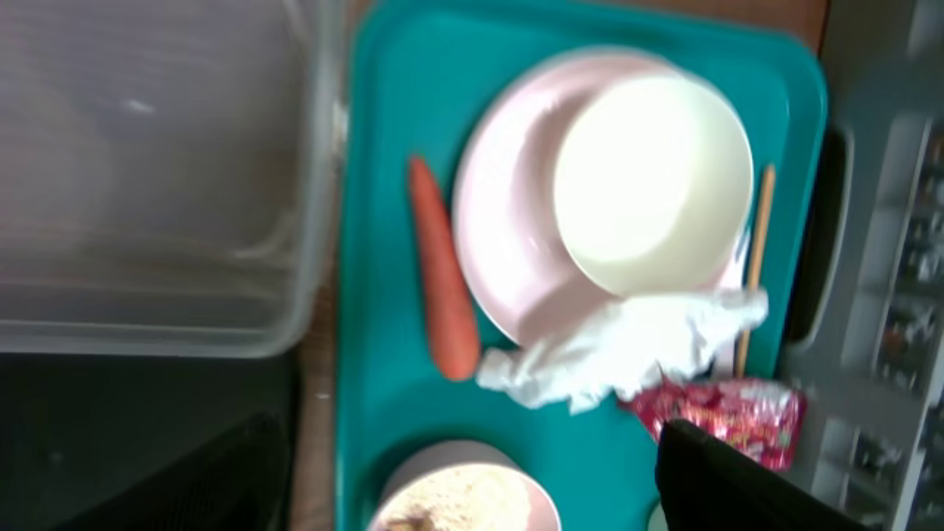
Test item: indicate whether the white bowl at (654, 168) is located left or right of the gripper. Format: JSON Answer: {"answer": "right"}
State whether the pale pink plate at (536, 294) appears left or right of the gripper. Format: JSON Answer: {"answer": "right"}
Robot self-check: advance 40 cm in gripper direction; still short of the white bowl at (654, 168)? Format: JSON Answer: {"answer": false}
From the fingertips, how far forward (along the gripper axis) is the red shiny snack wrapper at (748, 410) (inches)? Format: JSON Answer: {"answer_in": 7.1}
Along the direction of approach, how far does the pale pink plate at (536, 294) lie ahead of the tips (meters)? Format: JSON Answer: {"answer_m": 0.192}
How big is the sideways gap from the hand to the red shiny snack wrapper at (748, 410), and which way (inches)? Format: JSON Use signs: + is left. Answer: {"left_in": -7.4}
